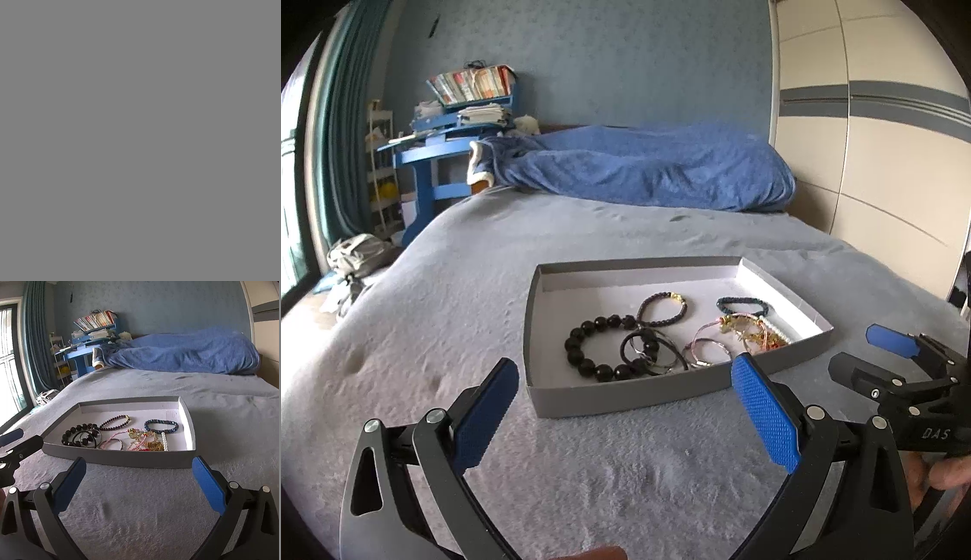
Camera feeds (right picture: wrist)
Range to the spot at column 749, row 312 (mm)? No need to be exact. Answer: 298 mm
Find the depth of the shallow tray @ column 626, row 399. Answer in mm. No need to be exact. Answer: 166 mm
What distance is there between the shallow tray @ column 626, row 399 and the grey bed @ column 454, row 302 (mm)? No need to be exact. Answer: 241 mm
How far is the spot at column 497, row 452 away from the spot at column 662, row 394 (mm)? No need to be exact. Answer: 120 mm
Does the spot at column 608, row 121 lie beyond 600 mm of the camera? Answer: yep
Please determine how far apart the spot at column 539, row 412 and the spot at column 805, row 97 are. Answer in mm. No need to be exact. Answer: 2248 mm
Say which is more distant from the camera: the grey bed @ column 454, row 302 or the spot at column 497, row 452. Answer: the grey bed @ column 454, row 302
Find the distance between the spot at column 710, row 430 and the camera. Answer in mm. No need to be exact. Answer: 161 mm
